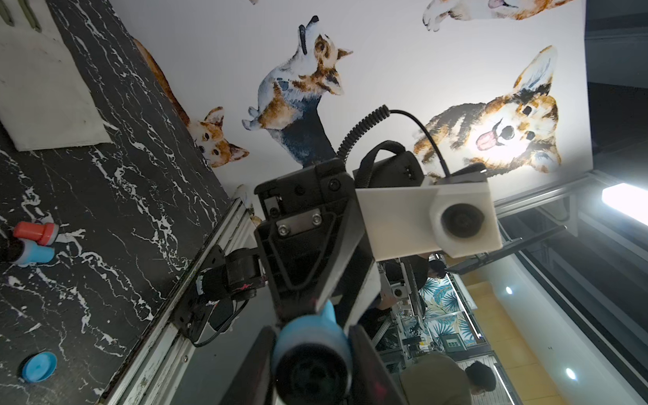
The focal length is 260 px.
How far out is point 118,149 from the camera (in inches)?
17.57

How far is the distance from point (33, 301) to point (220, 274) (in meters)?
0.247

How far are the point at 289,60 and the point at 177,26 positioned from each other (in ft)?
0.899

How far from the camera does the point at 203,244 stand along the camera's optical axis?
0.592m

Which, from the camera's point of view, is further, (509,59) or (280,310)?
(509,59)

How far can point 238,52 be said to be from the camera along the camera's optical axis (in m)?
0.611

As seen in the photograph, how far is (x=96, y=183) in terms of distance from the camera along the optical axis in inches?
15.48

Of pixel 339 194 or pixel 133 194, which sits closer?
pixel 339 194

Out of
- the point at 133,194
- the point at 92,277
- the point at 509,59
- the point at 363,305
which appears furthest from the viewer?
the point at 509,59

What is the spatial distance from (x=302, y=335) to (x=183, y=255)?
51.4 cm

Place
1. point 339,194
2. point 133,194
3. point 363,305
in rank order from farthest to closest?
point 133,194
point 339,194
point 363,305

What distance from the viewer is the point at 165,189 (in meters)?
0.521

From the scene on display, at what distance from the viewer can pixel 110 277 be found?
37.5cm

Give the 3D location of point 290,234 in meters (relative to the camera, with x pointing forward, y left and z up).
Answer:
(0.160, 0.021, -0.018)

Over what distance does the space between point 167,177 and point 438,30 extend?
658mm

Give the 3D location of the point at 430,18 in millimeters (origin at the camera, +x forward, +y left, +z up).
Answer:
(566, -231, 375)

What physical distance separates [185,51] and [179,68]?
4.4 centimetres

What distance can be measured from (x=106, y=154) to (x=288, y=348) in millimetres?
505

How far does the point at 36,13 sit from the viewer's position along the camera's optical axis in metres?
0.370

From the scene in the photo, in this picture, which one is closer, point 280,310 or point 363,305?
point 280,310

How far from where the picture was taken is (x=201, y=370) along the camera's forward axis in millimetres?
473

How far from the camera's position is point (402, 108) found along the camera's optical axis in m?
0.647

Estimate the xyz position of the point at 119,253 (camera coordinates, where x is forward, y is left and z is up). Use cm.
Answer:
(39.7, 31.7, -7.3)
